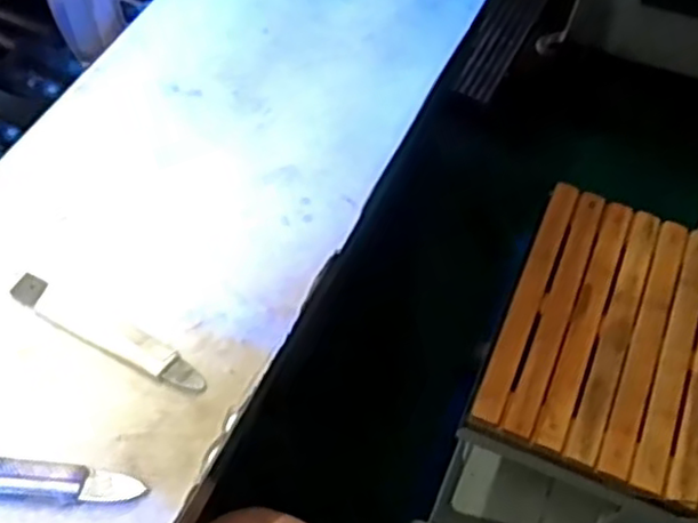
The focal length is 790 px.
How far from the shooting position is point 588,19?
1812mm

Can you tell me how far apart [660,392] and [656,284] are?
145mm

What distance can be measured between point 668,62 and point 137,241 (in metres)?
1.471

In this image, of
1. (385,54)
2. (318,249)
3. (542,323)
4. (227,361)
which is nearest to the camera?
(227,361)

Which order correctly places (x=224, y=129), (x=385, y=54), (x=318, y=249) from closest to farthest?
1. (x=318, y=249)
2. (x=224, y=129)
3. (x=385, y=54)

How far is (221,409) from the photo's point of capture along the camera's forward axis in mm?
552

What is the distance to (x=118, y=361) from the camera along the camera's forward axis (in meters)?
0.560

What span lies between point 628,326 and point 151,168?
1.873 feet

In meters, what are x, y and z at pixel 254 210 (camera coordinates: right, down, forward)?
(-0.079, -0.042, 0.655)

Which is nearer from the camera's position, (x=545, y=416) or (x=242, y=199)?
(x=242, y=199)

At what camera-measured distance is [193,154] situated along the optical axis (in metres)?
0.689

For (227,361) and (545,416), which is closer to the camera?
(227,361)

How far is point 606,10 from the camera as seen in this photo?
1.766 metres

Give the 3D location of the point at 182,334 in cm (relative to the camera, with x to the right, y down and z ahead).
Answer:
(-12.4, 5.4, 57.8)

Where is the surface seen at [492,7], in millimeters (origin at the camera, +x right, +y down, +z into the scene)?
(352, -623, 1997)

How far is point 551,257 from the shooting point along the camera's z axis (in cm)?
96.5

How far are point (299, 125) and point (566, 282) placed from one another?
0.407 meters

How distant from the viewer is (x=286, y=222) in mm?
652

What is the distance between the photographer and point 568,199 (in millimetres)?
1023

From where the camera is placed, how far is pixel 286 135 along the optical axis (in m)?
0.711

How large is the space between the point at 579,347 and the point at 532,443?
134mm

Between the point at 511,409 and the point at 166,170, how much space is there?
0.440 m

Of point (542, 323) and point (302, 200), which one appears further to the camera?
point (542, 323)
